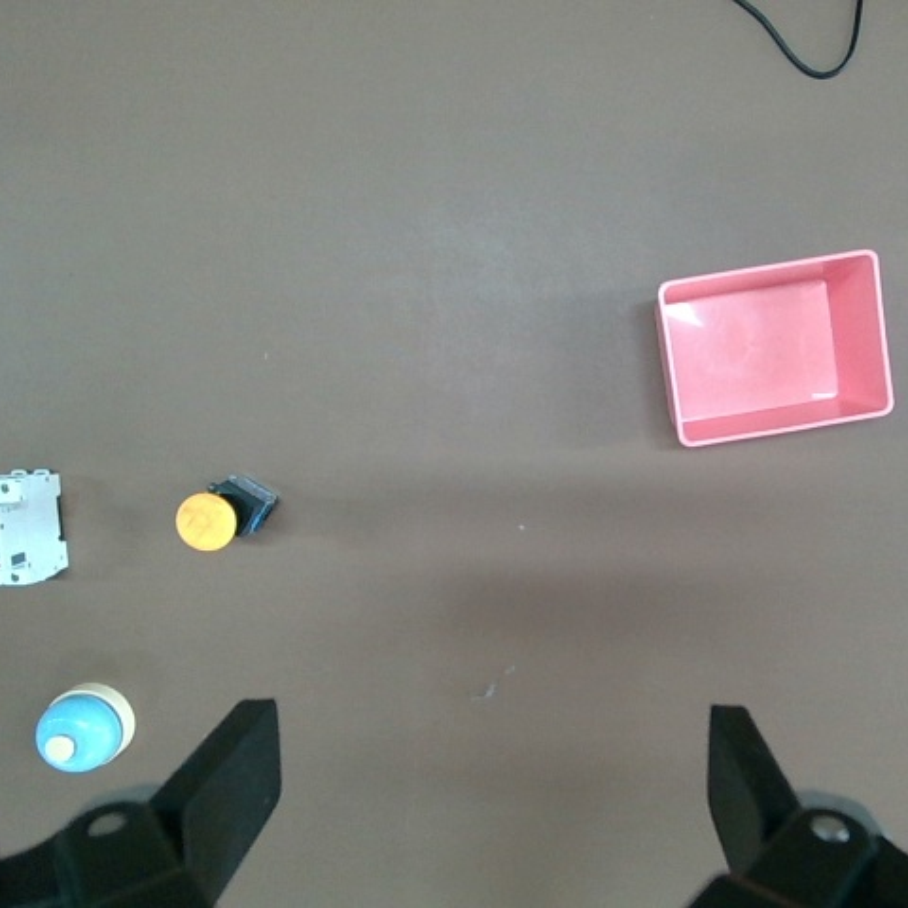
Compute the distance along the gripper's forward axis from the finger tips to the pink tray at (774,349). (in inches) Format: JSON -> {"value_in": 15.3}
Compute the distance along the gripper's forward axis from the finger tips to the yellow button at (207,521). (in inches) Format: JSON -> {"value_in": 12.4}
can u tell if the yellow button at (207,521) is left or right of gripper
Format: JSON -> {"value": "left"}
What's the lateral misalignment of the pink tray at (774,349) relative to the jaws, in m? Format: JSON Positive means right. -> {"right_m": 0.181}
